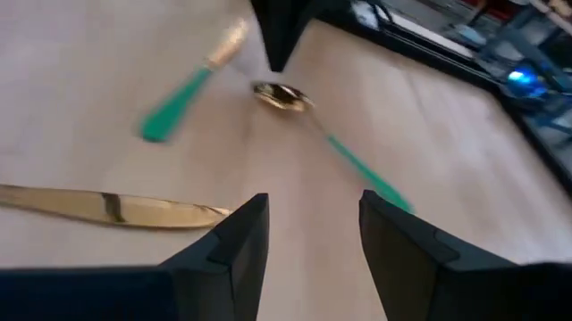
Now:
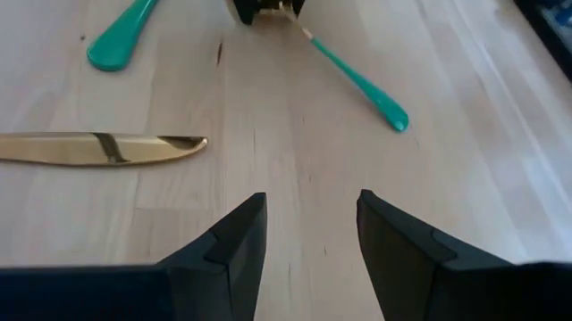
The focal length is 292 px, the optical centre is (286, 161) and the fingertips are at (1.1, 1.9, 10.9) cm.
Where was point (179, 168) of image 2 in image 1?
[187, 237]
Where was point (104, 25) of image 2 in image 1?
[155, 102]
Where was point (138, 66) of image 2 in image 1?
[179, 139]
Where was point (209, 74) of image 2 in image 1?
[236, 152]
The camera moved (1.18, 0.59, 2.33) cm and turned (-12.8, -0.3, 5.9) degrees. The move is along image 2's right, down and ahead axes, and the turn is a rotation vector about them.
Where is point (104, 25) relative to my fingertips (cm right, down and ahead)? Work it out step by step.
Same point in image 1: (155, 102)
Lens distortion: small
Without the rotation = (155, 102) rotated by (12.8, 0.3, -5.9) degrees = (139, 45)
Disparity in x = 139 - 104 = 35 px
Pixels from centre = 139 - 286 = -147 px
Depth = (focal length * move right - pixels from centre * move ahead) / disparity = (292 * 1.18 - (-147) * 2.33) / 35 = (344.56 - (-342.51)) / 35 = 687.07 / 35 = 19.6 cm
Right of the camera ~ -12.4 cm
Down from the camera ~ -9.3 cm
From the fingertips = (right, down, depth) - fingertips = (-12.4, -9.3, 19.6) - (1.1, 1.9, 10.9) = (-13.5, -11.2, 8.7) cm
Is that point where the fingertips would close? no
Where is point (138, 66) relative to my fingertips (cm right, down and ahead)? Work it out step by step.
Same point in image 1: (179, 139)
Lens distortion: small
Without the rotation = (179, 139) rotated by (12.8, 0.3, -5.9) degrees = (171, 83)
Disparity in x = 171 - 138 = 33 px
Pixels from centre = 171 - 286 = -115 px
Depth = (focal length * move right - pixels from centre * move ahead) / disparity = (292 * 1.18 - (-115) * 2.33) / 33 = (344.56 - (-267.95)) / 33 = 612.51 / 33 = 18.6 cm
Right of the camera = (x - centre x) * depth / focal length = (138 - 286) * 18.6 / 292 = -9.4 cm
Down from the camera = (y - centre y) * depth / focal length = (66 - 161) * 18.6 / 292 = -6.1 cm
From the fingertips = (right, down, depth) - fingertips = (-9.4, -6.1, 18.6) - (1.1, 1.9, 10.9) = (-10.5, -8.0, 7.7) cm
Is that point where the fingertips would close? no
